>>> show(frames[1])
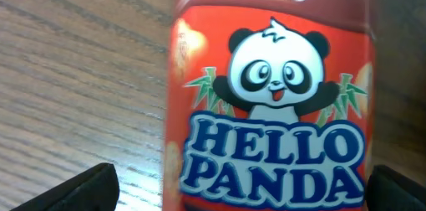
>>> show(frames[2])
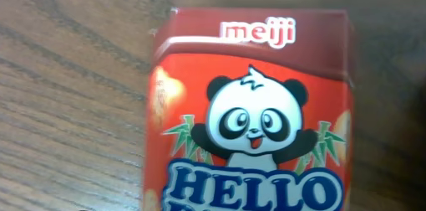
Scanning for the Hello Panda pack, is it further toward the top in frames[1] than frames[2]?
yes
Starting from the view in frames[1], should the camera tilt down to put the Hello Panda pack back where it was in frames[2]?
no
